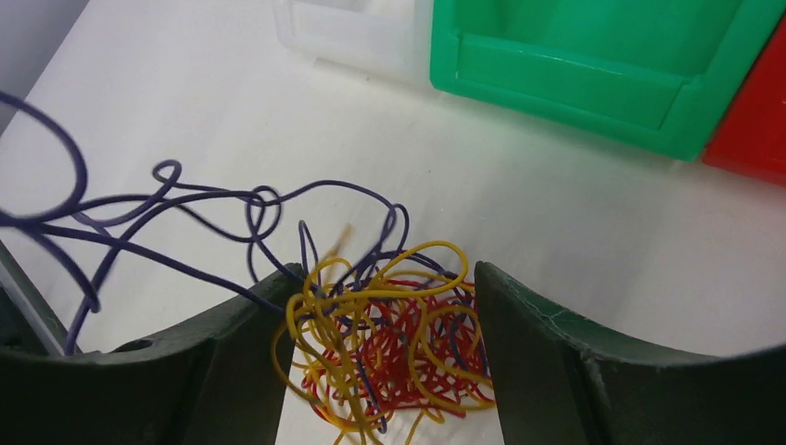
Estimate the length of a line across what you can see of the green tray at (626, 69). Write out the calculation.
Real size ≈ 12.0 cm
Opposite edges: (431, 80), (742, 80)
Size in the image = 742 - 431 = 311 px
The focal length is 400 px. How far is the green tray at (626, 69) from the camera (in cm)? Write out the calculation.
Depth = focal length · real size / size in the image = 400 · 12.0 / 311 = 15.4 cm
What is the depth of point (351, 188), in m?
0.240
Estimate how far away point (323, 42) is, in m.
0.242
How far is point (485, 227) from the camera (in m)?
0.201
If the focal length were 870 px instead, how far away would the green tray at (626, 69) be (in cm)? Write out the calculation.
Depth = focal length · real size / size in the image = 870 · 12.0 / 311 = 33.6 cm
